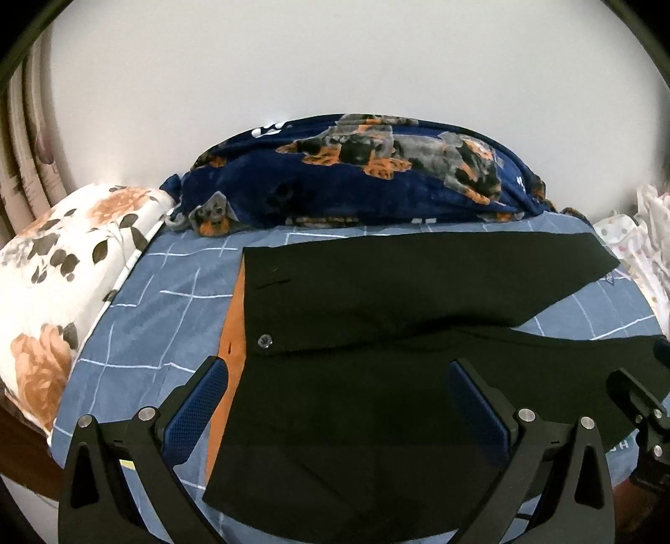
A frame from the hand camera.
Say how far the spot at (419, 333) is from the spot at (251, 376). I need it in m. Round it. around 0.18 m
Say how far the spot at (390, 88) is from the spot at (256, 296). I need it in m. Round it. around 0.50 m
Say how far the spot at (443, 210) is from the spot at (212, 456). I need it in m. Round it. around 0.48 m
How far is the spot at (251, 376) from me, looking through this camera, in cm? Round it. around 24 cm
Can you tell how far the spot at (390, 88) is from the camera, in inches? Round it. around 17 in
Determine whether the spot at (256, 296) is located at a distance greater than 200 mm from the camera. yes
